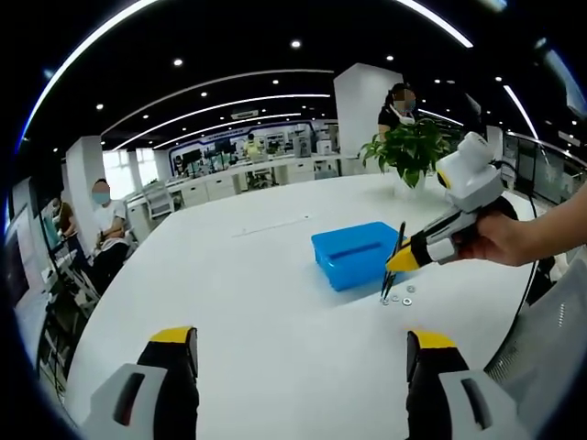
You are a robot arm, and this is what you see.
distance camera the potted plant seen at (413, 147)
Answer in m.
0.544 m
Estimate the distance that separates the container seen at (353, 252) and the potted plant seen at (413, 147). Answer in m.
0.465 m
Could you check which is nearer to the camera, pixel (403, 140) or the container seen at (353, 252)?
the container seen at (353, 252)
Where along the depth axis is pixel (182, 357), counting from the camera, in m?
0.062 m
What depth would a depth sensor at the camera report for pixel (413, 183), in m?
0.616 m
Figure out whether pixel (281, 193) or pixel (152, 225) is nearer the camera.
pixel (281, 193)
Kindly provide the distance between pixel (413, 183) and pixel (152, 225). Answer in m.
3.025 m
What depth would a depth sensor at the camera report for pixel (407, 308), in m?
0.250 m
